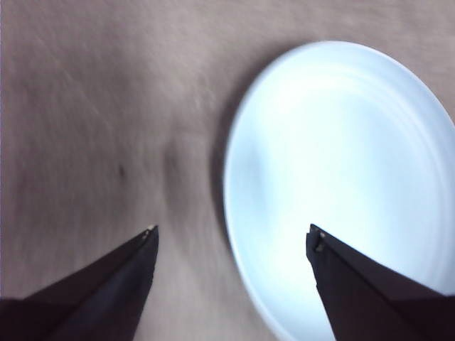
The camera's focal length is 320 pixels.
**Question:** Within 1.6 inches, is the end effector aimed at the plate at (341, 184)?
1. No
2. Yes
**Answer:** 1.

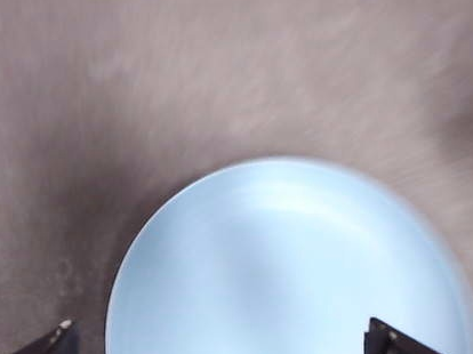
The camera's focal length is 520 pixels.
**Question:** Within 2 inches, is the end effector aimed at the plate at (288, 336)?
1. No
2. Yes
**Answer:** 1.

